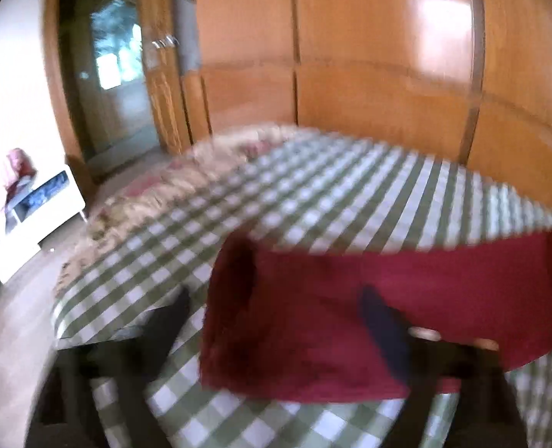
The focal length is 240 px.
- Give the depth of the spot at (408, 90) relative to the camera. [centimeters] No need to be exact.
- 33 centimeters.
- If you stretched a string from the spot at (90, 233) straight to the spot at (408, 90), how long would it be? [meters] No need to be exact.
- 0.54 meters.
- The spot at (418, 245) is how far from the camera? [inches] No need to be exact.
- 8 inches.
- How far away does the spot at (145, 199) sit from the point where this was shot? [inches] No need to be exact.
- 11 inches.
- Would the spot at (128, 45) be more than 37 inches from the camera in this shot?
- Yes.
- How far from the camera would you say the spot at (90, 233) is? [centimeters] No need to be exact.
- 23 centimeters.
